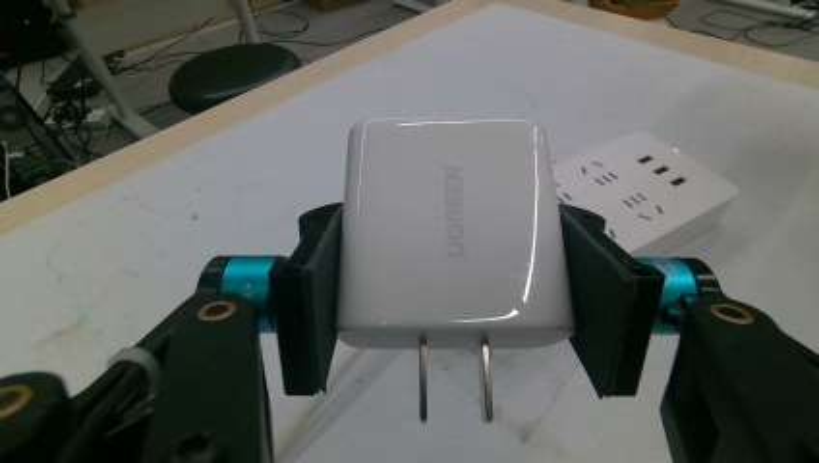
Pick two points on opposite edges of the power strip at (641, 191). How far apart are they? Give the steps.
Real span ≈ 9.4 cm
Edges: (586, 153), (702, 233)
Apparent span = √((702 - 586)² + (233 - 153)²) = 141 px
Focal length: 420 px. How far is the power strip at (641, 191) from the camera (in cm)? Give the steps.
Depth = focal length × real span / apparent span = 420 × 9.4 / 141 = 28.0 cm
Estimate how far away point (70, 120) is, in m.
1.63
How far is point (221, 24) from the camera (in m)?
2.22
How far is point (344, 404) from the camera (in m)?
0.22
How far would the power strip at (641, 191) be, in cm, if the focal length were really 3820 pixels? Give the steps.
Depth = focal length × real span / apparent span = 3820 × 9.4 / 141 = 254.7 cm
